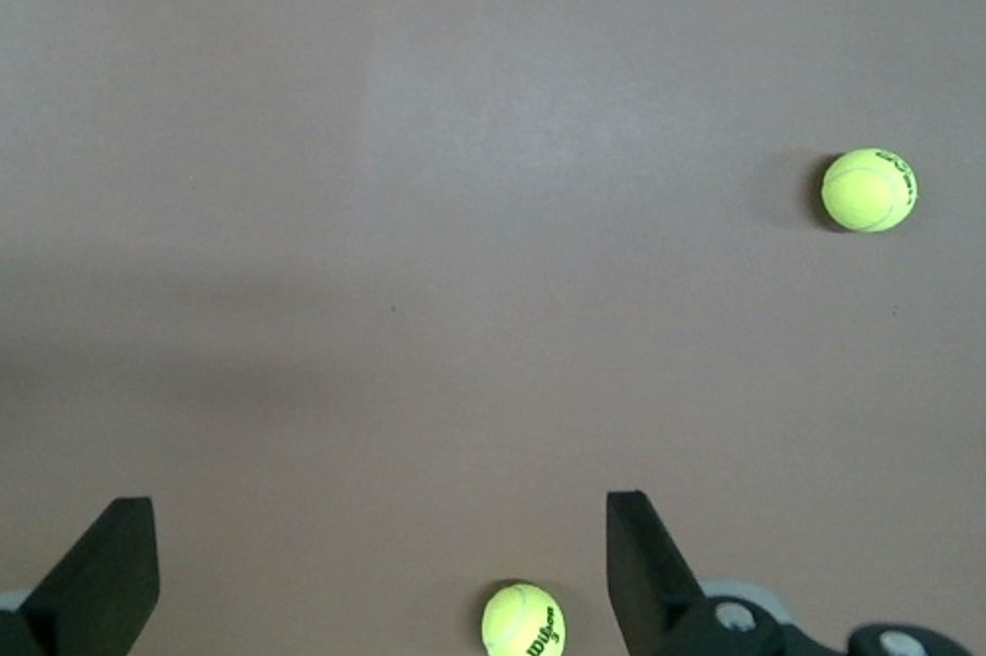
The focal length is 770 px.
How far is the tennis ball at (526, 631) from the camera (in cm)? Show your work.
Actual size ≈ 6.4 cm
Edge pixels: (483, 631), (564, 631)
Size in pixels = 564 - 483 = 81 px
Distance = focal length · actual size / size in pixels = 770 · 6.4 / 81 = 60.8 cm
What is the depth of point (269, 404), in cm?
63.7
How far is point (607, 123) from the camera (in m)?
0.631
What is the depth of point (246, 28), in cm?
61.7
